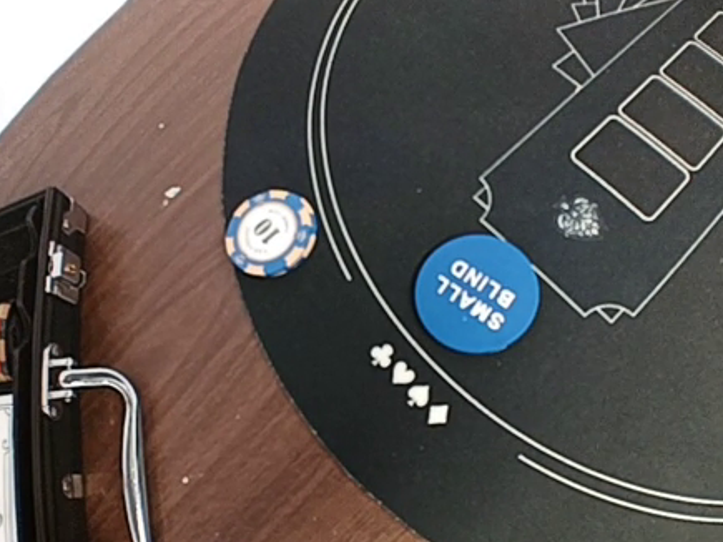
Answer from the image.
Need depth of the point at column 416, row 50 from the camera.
The distance between the camera and the point at column 416, row 50 comes out to 267 mm.
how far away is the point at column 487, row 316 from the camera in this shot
The point at column 487, row 316 sits 211 mm from the camera.
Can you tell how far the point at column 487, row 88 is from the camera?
From the lens, the point at column 487, row 88 is about 250 mm away.
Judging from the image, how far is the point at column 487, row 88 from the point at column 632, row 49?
The direct distance between the point at column 487, row 88 and the point at column 632, row 49 works out to 79 mm.
